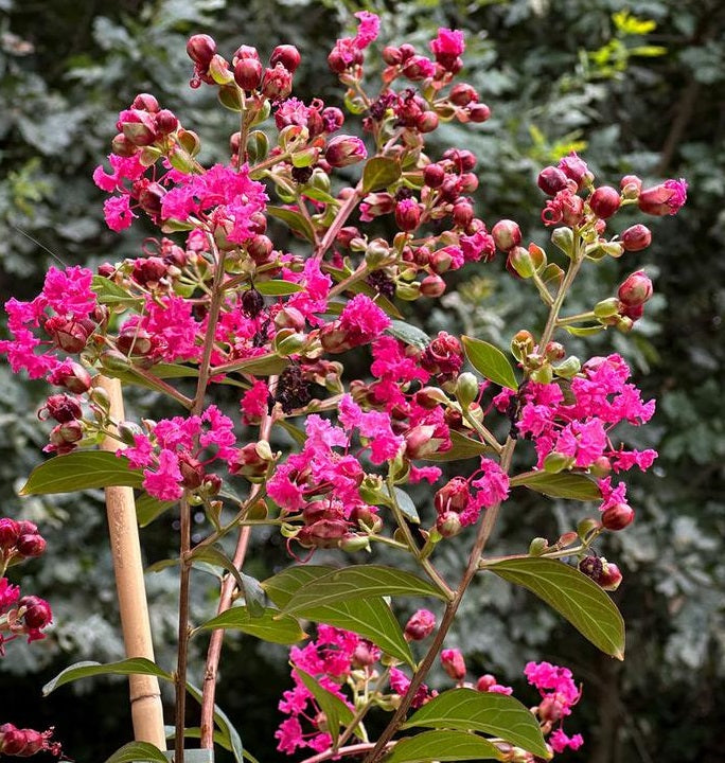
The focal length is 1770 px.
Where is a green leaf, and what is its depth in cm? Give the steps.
Location: (358, 586)
Opposite edges: (282, 607), (437, 588)
Apparent size = sqrt((437 - 282)^2 + (607 - 588)^2) = 156 px
Real size ≈ 5.9 cm
Distance from the camera = focal length * real size / apparent size = 1770 * 5.9 / 156 = 66.9 cm
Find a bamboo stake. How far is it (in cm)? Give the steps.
Location: (131, 589)
Opposite edges: (103, 376), (151, 742)
Apparent size = sqrt((151 - 103)^2 + (742 - 376)^2) = 369 px
Real size ≈ 15.3 cm
Distance from the camera = focal length * real size / apparent size = 1770 * 15.3 / 369 = 73.4 cm
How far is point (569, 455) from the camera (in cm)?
66.0
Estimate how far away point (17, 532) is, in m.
0.72
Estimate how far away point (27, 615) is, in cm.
71.3
